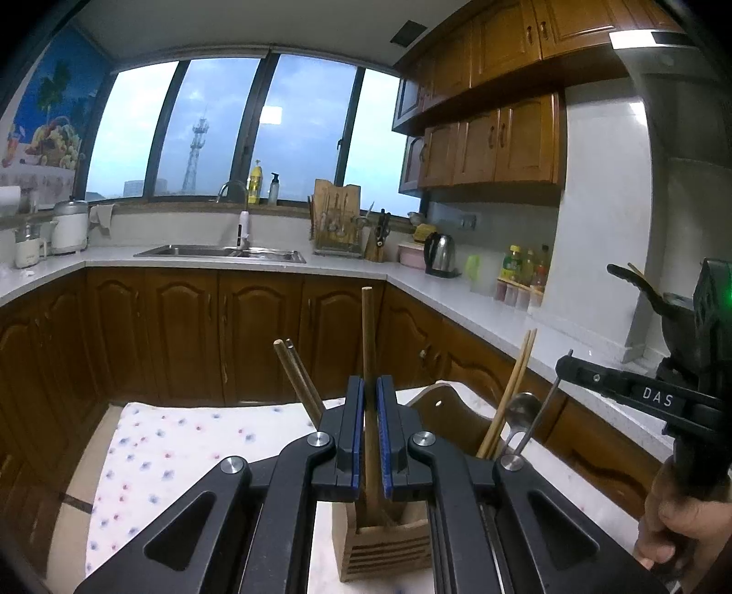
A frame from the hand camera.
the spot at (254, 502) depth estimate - 2.4 inches.
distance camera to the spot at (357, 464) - 2.9 inches.
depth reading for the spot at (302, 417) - 16.0 inches.
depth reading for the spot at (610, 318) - 27.1 inches.
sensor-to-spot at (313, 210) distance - 55.9 inches.
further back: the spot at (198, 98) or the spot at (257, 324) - The spot at (198, 98).
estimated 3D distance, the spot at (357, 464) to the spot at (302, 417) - 14.5 inches.
